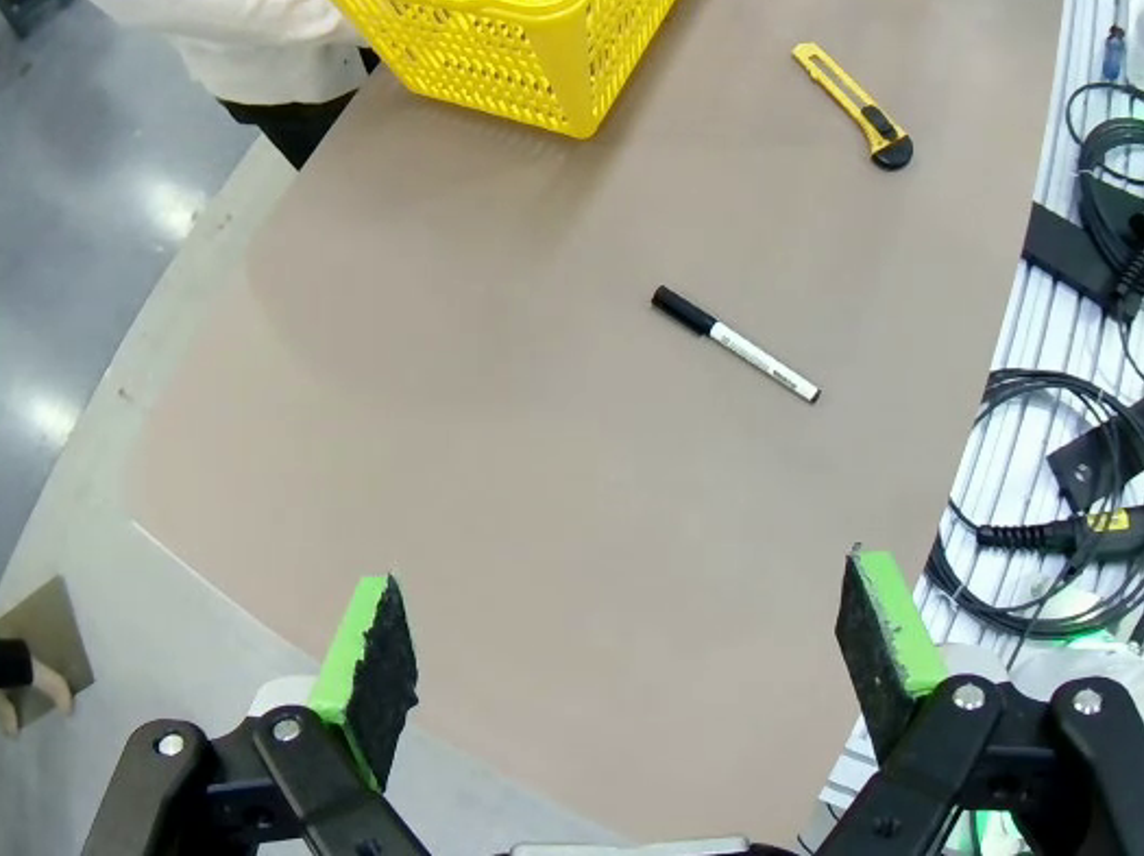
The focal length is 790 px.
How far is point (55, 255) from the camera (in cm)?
192.7
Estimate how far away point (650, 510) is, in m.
0.512
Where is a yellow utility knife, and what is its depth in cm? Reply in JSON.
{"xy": [892, 149], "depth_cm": 57.8}
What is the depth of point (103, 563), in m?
1.507
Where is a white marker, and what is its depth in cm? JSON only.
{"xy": [670, 301], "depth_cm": 55.7}
